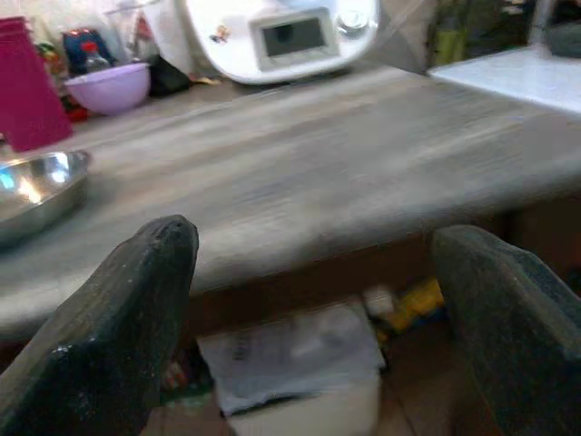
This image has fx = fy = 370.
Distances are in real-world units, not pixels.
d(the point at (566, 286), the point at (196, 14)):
0.622 m
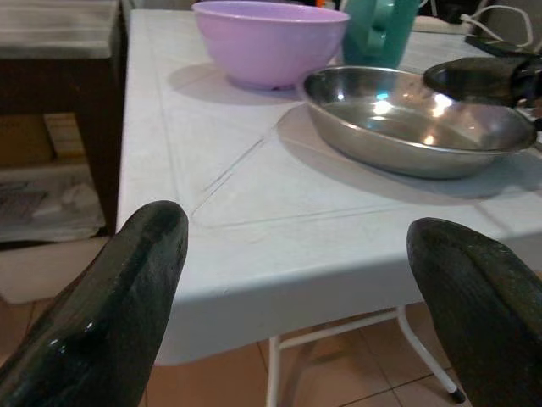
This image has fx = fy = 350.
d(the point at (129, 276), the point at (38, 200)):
0.988 m
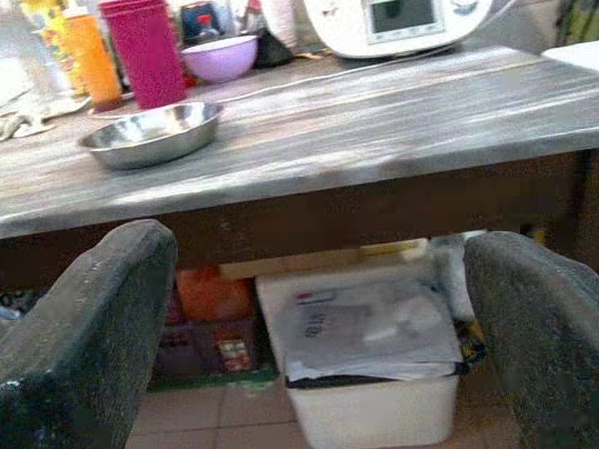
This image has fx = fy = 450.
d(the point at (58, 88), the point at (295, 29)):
0.527 m
